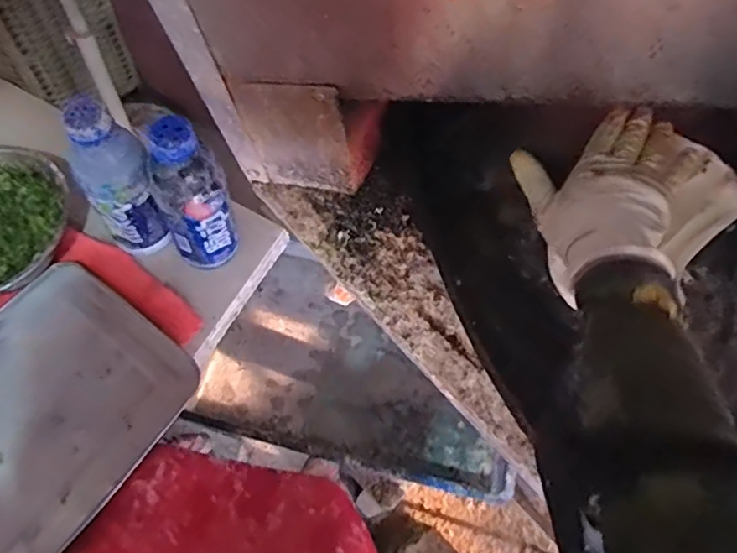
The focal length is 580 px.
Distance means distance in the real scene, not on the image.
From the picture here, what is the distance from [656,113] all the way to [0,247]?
672mm

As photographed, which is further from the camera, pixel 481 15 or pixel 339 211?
pixel 339 211

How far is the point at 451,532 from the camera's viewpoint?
51.45 inches

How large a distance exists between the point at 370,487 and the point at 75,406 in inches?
16.97

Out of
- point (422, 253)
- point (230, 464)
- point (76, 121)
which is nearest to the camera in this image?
point (76, 121)

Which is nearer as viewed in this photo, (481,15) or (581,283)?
(481,15)

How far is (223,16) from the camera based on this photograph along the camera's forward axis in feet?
1.232

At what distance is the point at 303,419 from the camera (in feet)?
2.901

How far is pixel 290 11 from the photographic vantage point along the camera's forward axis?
36.6 cm

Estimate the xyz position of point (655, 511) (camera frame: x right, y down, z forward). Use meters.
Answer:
(0.136, 0.110, 0.295)

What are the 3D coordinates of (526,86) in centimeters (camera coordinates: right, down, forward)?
(11.4, -14.0, 41.8)

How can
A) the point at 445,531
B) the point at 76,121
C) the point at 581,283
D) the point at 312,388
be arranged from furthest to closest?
the point at 445,531 > the point at 312,388 > the point at 76,121 > the point at 581,283

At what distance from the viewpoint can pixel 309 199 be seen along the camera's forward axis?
0.611 m

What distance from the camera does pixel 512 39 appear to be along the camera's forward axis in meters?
0.373

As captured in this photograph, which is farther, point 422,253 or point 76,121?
point 422,253

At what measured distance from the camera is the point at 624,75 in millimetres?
393

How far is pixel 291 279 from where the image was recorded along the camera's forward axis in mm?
970

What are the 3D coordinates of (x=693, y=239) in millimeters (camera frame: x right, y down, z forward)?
(269, -32, 494)

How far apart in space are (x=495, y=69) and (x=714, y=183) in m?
0.238

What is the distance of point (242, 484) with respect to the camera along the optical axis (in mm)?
648

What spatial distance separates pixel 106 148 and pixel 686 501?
0.495m

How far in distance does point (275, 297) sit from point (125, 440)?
16.33 inches

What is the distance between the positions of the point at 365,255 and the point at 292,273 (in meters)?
0.405
